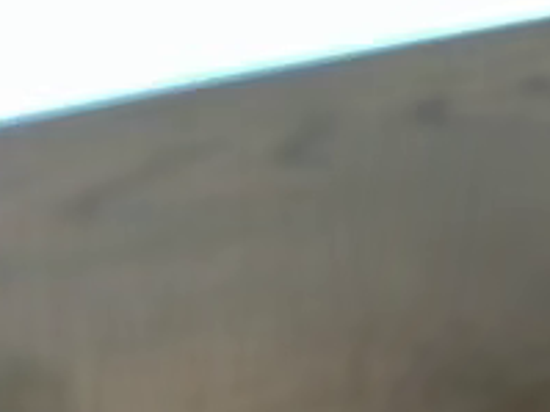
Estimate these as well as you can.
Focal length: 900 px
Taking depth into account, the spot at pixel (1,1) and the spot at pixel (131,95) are 92 millimeters apart.
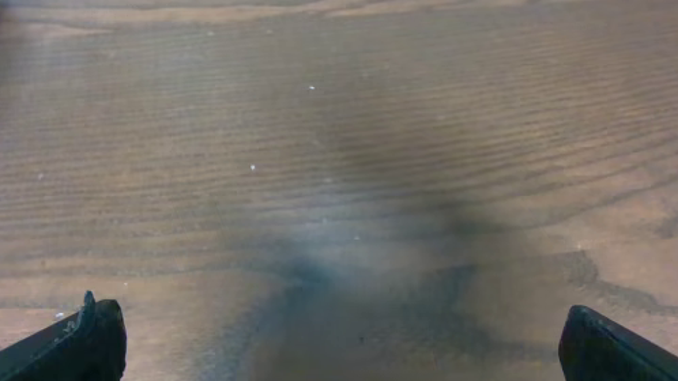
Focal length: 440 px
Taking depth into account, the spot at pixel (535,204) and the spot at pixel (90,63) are 269 millimeters apart.
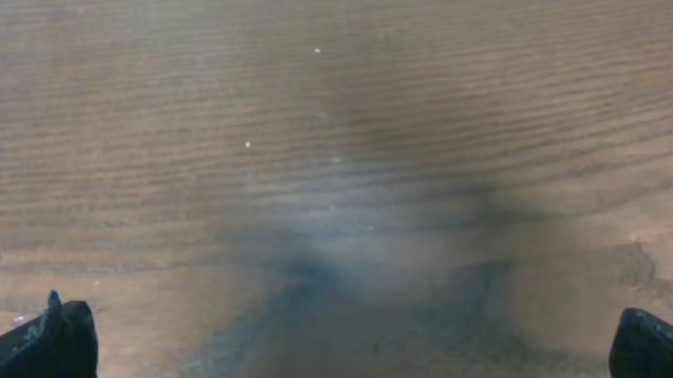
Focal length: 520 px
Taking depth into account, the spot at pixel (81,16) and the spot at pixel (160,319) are 168 millimeters apart.
